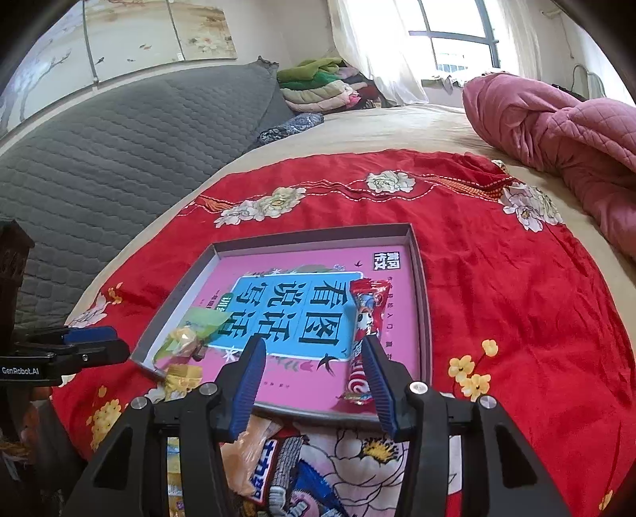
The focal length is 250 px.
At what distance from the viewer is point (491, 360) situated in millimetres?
158

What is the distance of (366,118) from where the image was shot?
107.6 cm

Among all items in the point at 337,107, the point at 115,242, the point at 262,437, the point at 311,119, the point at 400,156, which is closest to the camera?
the point at 262,437

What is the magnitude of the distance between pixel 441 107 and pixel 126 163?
1624 millimetres

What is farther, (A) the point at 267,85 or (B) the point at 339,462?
(A) the point at 267,85

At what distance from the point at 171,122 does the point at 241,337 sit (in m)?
0.969

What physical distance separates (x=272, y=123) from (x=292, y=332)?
4.930 feet

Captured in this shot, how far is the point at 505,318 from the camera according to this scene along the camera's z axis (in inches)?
6.99

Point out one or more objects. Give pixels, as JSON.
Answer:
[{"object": "bright window", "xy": [453, 43]}, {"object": "grey padded headboard", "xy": [119, 151]}, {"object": "pink quilt", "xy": [557, 131]}]

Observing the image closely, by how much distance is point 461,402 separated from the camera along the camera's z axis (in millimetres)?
70

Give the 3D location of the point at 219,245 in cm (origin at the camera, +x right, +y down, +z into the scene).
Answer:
(-15.4, -5.3, 36.9)

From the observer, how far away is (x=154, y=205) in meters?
0.687

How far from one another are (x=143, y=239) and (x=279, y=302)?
0.560 metres

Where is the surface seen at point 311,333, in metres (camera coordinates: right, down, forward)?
(-0.004, 0.052, 0.231)

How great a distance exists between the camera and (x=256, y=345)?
4.25 inches

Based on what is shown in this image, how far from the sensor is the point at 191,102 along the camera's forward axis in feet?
2.564

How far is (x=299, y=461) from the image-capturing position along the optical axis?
13.8cm

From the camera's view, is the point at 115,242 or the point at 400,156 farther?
the point at 115,242
